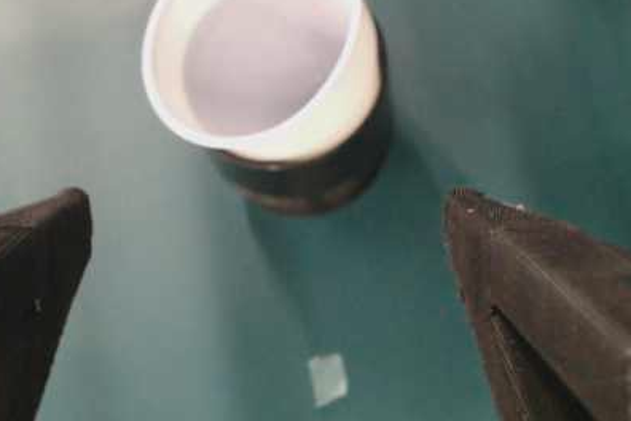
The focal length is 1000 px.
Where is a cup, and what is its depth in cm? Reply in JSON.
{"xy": [263, 58], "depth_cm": 36.2}
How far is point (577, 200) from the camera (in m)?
0.376
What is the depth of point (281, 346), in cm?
37.2
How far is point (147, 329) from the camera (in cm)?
38.1
